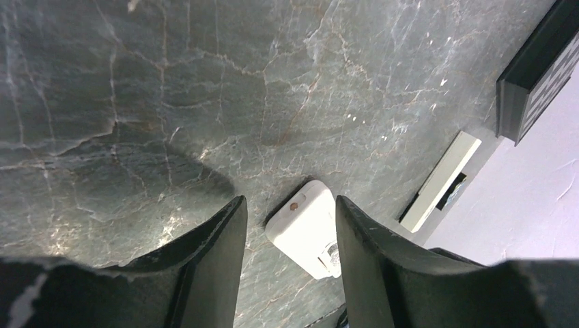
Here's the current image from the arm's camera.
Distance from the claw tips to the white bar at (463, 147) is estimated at 32 centimetres.
